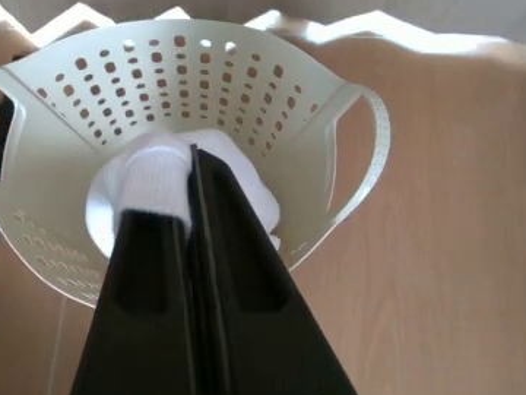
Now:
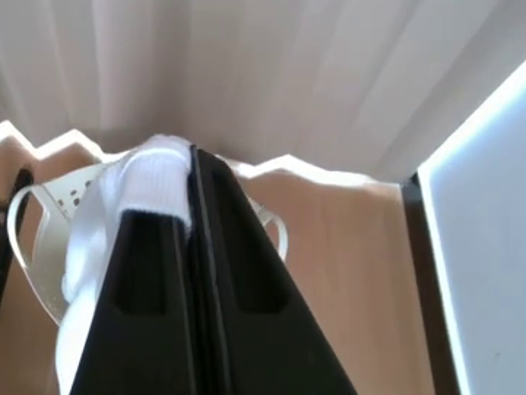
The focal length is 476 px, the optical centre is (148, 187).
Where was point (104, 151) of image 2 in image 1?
[117, 22]
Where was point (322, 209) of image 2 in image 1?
[425, 87]
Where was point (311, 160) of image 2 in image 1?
[412, 19]
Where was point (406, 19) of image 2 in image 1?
out of view
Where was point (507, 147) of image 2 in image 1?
out of view
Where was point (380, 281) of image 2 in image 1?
[512, 185]
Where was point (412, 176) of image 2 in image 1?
out of view
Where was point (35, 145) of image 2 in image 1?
[30, 29]
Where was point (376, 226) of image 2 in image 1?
[508, 106]
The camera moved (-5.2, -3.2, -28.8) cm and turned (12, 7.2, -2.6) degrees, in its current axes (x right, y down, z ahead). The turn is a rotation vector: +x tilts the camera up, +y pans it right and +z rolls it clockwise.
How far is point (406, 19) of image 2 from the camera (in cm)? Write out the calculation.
Match in image 1: out of view, so can't triangulate
Depth ≈ 79.1 cm
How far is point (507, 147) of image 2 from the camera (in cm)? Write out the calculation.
Match in image 1: out of view, so can't triangulate
Depth ≈ 86.8 cm
